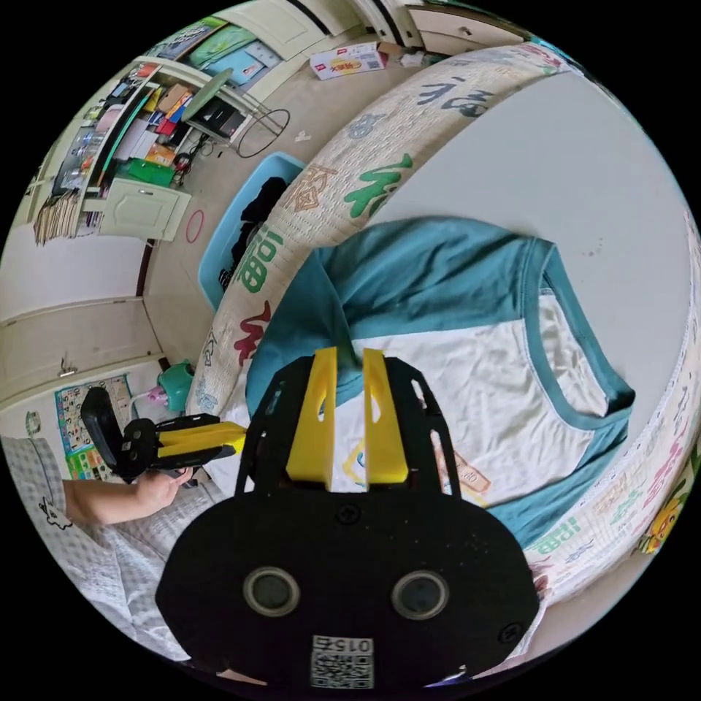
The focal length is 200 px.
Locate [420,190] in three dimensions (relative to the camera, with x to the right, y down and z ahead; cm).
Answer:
(6.9, -16.3, 15.6)

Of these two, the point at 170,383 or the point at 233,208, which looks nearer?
the point at 233,208

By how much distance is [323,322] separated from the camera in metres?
0.20

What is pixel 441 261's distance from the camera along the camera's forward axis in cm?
16.4

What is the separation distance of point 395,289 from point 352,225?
3.75 inches

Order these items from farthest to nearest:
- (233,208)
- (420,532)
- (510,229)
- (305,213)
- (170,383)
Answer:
1. (170,383)
2. (233,208)
3. (305,213)
4. (510,229)
5. (420,532)

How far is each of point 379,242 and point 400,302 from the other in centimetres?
6.3

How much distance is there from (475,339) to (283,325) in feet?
0.64

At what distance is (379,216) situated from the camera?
0.18 metres

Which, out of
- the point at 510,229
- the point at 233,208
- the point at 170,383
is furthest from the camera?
the point at 170,383

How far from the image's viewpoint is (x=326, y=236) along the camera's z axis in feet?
0.72

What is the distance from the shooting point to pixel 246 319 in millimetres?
286

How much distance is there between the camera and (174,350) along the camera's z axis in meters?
1.40

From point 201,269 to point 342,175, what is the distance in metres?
0.73

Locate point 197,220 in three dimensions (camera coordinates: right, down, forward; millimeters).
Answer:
(-1139, -1005, 1064)

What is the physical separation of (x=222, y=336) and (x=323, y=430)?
13.03 inches

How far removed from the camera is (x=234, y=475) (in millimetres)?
361

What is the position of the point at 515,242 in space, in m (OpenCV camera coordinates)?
(0.150, -0.104, 0.132)

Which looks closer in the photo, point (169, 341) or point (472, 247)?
point (472, 247)

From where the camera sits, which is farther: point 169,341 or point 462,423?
point 169,341

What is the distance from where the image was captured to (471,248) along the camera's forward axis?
151 millimetres

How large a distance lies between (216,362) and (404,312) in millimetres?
335

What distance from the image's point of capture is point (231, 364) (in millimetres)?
310
